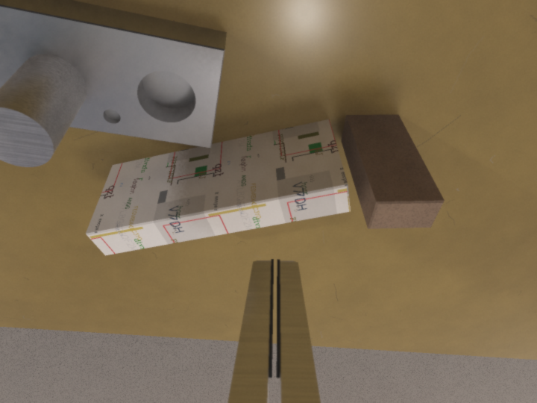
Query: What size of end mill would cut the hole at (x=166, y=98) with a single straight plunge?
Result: 2.8cm
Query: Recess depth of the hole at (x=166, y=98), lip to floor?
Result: 1.3cm
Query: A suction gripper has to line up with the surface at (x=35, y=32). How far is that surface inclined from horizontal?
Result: 0°
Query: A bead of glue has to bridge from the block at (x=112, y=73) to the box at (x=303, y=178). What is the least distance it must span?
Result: 1.0cm
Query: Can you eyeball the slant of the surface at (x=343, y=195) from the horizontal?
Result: 1°
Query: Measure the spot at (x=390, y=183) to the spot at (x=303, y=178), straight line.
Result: 4.1cm
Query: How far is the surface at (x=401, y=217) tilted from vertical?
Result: 90°
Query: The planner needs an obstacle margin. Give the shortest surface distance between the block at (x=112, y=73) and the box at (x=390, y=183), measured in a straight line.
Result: 7.3cm
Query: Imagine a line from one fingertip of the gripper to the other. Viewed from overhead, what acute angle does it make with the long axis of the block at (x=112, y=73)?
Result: 13°
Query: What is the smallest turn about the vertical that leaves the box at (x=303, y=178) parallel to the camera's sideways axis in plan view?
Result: 13°
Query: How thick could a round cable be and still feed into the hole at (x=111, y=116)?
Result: 0.8cm
